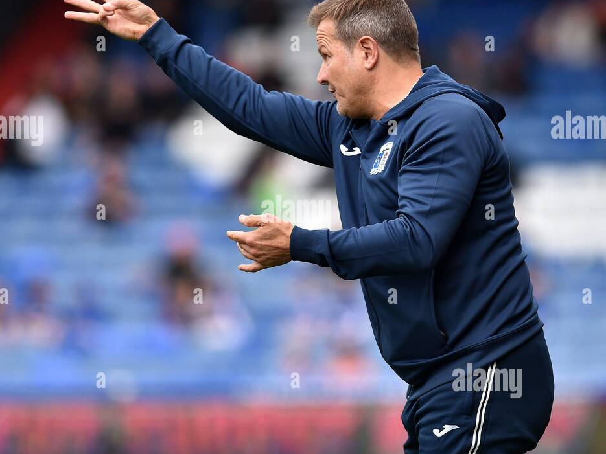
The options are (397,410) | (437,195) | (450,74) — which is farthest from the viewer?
(450,74)

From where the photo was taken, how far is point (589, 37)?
13.6m

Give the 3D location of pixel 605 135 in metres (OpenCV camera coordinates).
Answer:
(3.34, -1.02, 13.01)

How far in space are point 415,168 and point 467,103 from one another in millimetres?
283

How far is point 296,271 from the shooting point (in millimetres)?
12284

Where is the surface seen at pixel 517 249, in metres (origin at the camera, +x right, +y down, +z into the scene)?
(0.66, 0.07, 3.64)

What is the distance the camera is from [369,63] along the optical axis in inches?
145

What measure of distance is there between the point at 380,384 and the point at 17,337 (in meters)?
3.63

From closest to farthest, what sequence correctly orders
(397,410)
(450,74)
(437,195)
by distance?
(437,195) < (397,410) < (450,74)

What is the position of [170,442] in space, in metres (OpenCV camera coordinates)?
(-1.16, 1.89, 10.29)

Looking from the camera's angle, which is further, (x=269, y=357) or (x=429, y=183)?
(x=269, y=357)

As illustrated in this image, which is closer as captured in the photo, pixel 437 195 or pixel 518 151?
pixel 437 195

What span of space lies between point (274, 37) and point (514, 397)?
1052cm

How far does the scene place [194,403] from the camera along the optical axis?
1036 cm

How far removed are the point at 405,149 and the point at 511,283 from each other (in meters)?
0.52

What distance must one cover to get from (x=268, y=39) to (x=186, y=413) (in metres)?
5.09

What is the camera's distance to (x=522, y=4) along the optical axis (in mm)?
13943

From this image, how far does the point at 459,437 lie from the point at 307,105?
129 cm

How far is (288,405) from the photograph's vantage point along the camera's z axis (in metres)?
10.3

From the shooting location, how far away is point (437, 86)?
12.0ft

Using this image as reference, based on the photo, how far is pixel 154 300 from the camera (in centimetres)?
1212

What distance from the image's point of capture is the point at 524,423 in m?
3.56

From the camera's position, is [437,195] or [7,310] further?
[7,310]
